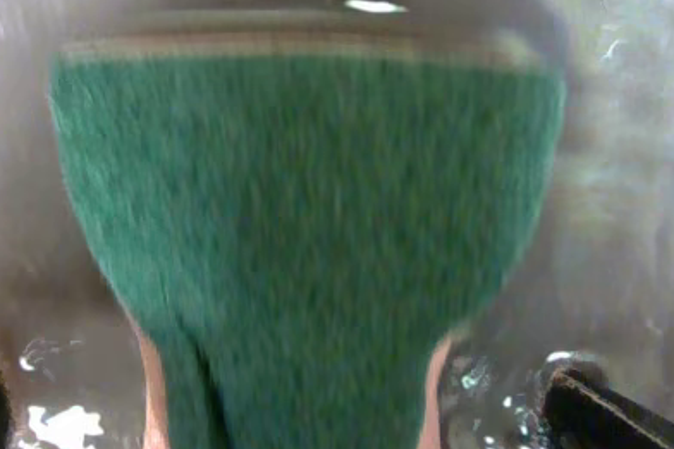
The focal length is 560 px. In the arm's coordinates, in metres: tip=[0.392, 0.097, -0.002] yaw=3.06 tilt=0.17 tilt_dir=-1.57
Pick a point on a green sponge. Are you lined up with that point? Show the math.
Green sponge: pixel (306, 184)
Going straight down, the gripper lands at: (272, 395)
Gap right in the image: about 0.005 m
Gap up in the image: about 0.043 m
Image right, in the arm's axes = (cos(yaw), sin(yaw)) = (cos(3.06), sin(3.06)) = (-0.997, 0.082)
Image up, in the arm's axes = (-sin(yaw), cos(yaw)) = (-0.082, -0.997)
Move = gap right * image right + gap up * image up = 0.005 * (-0.997, 0.082) + 0.043 * (-0.082, -0.997) = (-0.009, -0.042) m
Goal = tip + move = (0.392, 0.097) + (-0.009, -0.042) = (0.383, 0.055) m
Length of the move = sqrt((-0.009)^2 + (-0.042)^2) = 0.043 m
Lined up (within 0.02 m)? 0.043 >= 0.02, so no
